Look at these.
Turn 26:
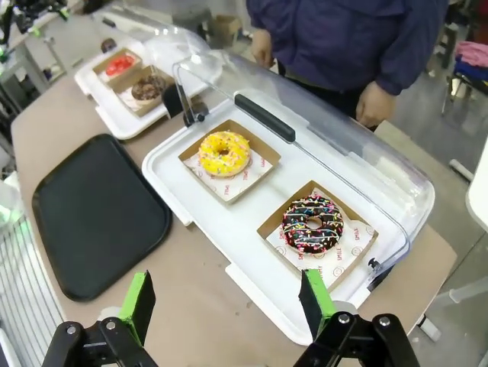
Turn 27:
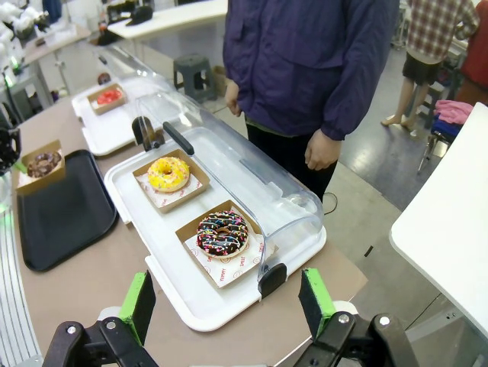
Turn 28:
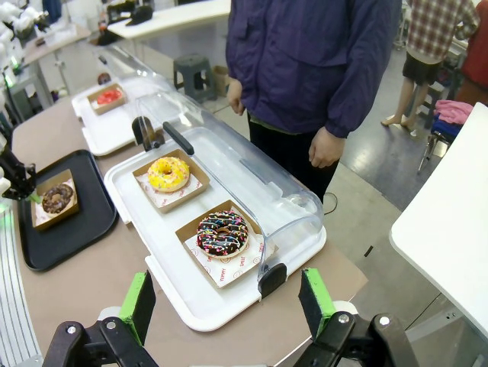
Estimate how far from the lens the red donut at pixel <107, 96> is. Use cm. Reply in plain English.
I'd say 87.3 cm.

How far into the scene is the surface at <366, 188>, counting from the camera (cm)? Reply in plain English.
The depth is 179.4 cm.

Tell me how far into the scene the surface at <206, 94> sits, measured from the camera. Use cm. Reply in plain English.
The surface at <206, 94> sits about 259.4 cm away.

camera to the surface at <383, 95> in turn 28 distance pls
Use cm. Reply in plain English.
The surface at <383, 95> in turn 28 sits about 269.4 cm away.

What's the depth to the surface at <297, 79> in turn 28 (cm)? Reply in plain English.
57.8 cm from the camera.

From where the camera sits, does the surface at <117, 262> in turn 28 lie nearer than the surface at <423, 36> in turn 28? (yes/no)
Yes

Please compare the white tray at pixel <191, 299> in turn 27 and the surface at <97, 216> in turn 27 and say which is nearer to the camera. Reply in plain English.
That's the white tray at pixel <191, 299> in turn 27.

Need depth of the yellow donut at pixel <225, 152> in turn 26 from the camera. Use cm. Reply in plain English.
The depth is 51.3 cm.

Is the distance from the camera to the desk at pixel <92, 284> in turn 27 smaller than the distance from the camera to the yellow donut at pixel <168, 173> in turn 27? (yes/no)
Yes

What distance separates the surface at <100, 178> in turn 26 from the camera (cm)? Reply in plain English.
Around 53.6 cm.

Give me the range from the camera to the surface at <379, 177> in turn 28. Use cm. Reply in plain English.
Depth: 188.7 cm.

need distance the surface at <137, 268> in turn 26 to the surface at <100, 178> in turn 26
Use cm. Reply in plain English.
approx 22.6 cm

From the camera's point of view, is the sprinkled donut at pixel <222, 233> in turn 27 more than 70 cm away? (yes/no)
No

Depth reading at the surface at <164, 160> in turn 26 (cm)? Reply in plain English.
53.0 cm from the camera.

